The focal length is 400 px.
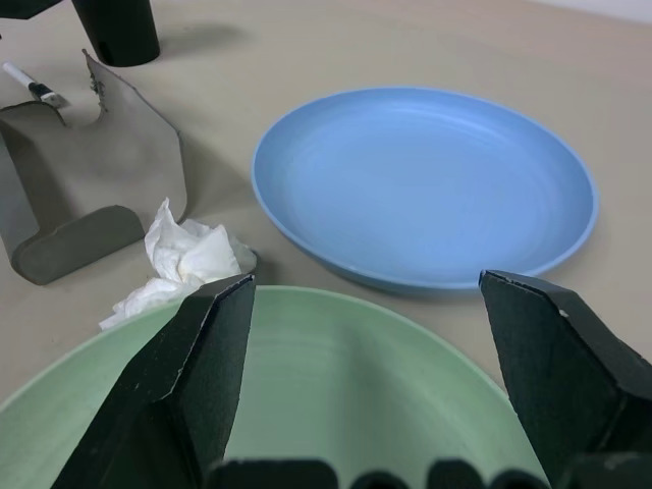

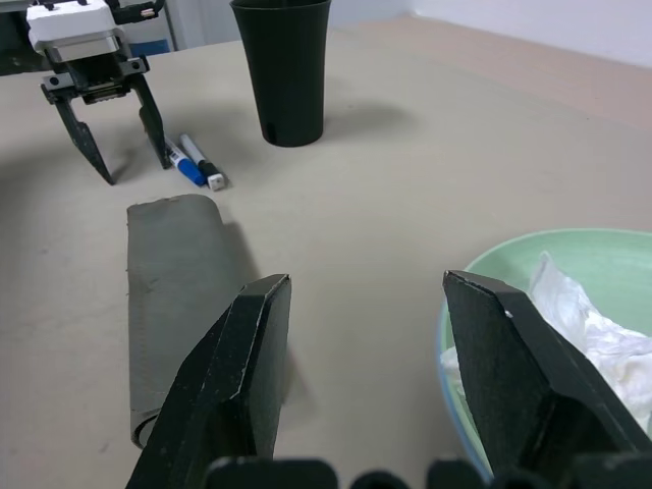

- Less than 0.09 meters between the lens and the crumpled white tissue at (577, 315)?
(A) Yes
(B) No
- (B) No
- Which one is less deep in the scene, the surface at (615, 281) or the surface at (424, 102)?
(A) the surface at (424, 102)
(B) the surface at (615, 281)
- (B) the surface at (615, 281)
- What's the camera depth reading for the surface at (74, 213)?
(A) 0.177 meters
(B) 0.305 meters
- (B) 0.305 meters
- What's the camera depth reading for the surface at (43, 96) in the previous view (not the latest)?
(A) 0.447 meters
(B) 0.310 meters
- (B) 0.310 meters
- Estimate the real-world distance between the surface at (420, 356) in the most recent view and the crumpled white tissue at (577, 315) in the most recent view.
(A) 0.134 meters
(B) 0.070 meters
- (B) 0.070 meters
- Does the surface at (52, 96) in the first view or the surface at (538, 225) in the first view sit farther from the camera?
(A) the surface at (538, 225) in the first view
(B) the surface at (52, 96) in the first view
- (B) the surface at (52, 96) in the first view
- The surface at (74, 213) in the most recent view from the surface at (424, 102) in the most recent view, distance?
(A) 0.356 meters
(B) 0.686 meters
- (A) 0.356 meters
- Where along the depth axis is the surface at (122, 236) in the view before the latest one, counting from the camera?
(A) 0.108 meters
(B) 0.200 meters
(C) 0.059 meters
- (B) 0.200 meters
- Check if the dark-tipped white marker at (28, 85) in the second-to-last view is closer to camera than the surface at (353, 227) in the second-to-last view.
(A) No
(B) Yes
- (A) No
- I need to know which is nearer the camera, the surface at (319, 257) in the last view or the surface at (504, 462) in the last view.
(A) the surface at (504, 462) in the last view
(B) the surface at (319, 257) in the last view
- (A) the surface at (504, 462) in the last view
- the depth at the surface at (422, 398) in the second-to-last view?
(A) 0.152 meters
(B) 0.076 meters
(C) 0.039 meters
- (A) 0.152 meters
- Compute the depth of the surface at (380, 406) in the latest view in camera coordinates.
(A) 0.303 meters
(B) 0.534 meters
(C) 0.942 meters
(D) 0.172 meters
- (D) 0.172 meters
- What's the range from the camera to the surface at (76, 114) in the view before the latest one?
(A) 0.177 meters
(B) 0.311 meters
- (B) 0.311 meters
